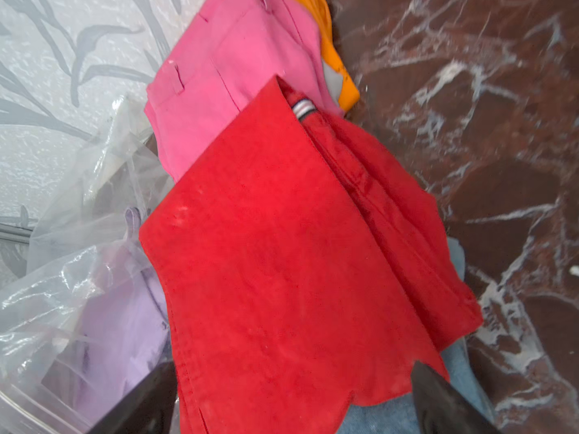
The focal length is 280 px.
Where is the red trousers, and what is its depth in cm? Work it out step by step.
Location: (288, 247)
Edge pixels: (204, 152), (360, 405)
Apparent size = √((360 − 204)² + (405 − 152)²) = 297 px
Real size ≈ 24.7 cm
Distance = focal length × real size / apparent size = 280 × 24.7 / 297 = 23.3 cm
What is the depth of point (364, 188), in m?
0.201
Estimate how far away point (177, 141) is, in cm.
35.3
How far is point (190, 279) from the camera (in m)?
0.267
